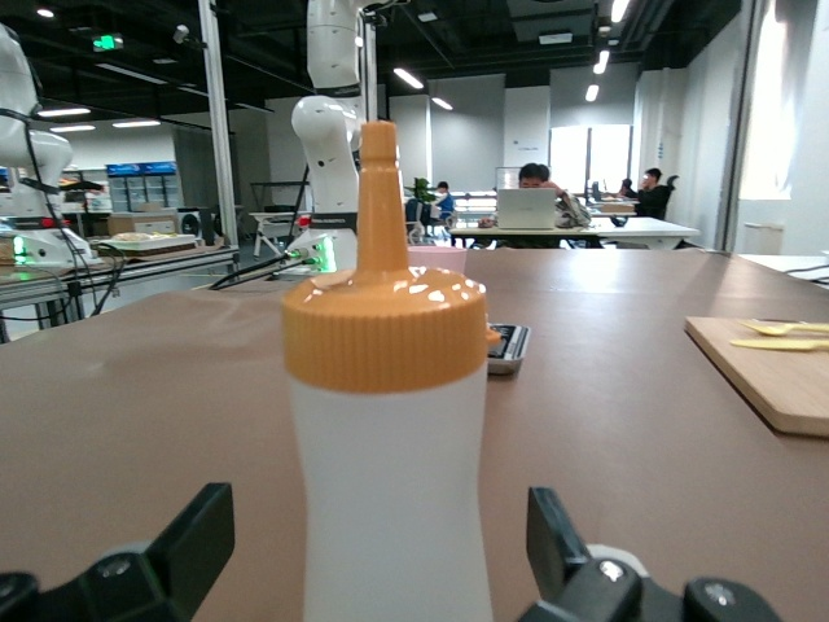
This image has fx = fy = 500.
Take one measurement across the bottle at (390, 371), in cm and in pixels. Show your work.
Real size ≈ 5.1 cm
Endpoints: (290, 373), (486, 371)
Apparent size = √((486 − 290)² + (373 − 371)²) = 196 px
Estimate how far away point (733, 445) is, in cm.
36.5
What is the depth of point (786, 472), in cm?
32.9
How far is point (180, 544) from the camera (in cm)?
11.7
